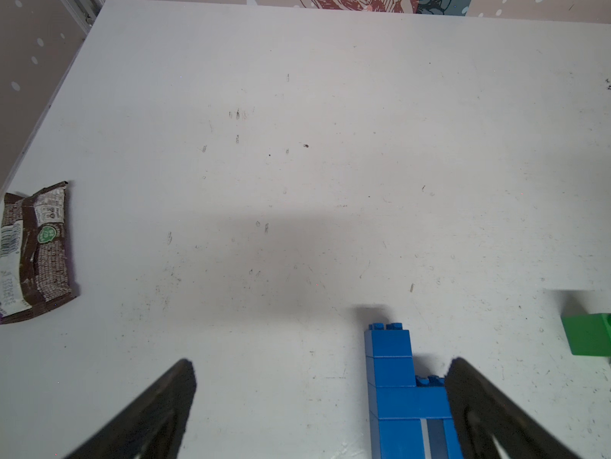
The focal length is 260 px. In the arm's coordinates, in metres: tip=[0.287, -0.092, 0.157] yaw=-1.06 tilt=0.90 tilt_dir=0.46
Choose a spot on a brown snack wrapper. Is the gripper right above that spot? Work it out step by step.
Brown snack wrapper: pixel (32, 262)
Where the gripper would land: (309, 359)
Offset right in the image ≈ -0.255 m
Offset up in the image ≈ 0.075 m
Image right, in the arm's axes = (cos(yaw), sin(yaw)) = (cos(-1.06), sin(-1.06)) = (0.489, -0.872)
Image up, in the arm's axes = (-sin(yaw), cos(yaw)) = (0.872, 0.489)
Move = offset right * image right + offset up * image up = -0.255 * (0.489, -0.872) + 0.075 * (0.872, 0.489) = (-0.059, 0.259) m
Target = tip + move = (0.287, -0.092) + (-0.059, 0.259) = (0.228, 0.167) m
Length of the move = sqrt((-0.059)^2 + 0.259^2) = 0.266 m
Lined up (within 0.02 m)? 0.266 >= 0.02, so no
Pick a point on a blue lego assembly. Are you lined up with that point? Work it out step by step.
Blue lego assembly: pixel (409, 397)
Where the gripper would land: (309, 359)
Offset right in the image ≈ 0.074 m
Offset up in the image ≈ -0.024 m
Image right, in the arm's axes = (cos(yaw), sin(yaw)) = (cos(-1.06), sin(-1.06)) = (0.489, -0.872)
Image up, in the arm's axes = (-sin(yaw), cos(yaw)) = (0.872, 0.489)
Move = offset right * image right + offset up * image up = 0.074 * (0.489, -0.872) + (-0.024) * (0.872, 0.489) = (0.015, -0.076) m
Target = tip + move = (0.287, -0.092) + (0.015, -0.076) = (0.302, -0.168) m
Length of the move = sqrt(0.015^2 + (-0.076)^2) = 0.077 m
Lined up (within 0.02 m)? 0.077 >= 0.02, so no
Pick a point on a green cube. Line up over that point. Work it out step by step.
Green cube: pixel (605, 335)
Where the gripper would land: (309, 359)
Offset right in the image ≈ 0.244 m
Offset up in the image ≈ 0.016 m
Image right, in the arm's axes = (cos(yaw), sin(yaw)) = (cos(-1.06), sin(-1.06)) = (0.489, -0.872)
Image up, in the arm's axes = (-sin(yaw), cos(yaw)) = (0.872, 0.489)
Move = offset right * image right + offset up * image up = 0.244 * (0.489, -0.872) + 0.016 * (0.872, 0.489) = (0.133, -0.205) m
Target = tip + move = (0.287, -0.092) + (0.133, -0.205) = (0.420, -0.297) m
Length of the move = sqrt(0.133^2 + (-0.205)^2) = 0.244 m
Lined up before moving (within 0.02 m)? 0.244 >= 0.02, so no
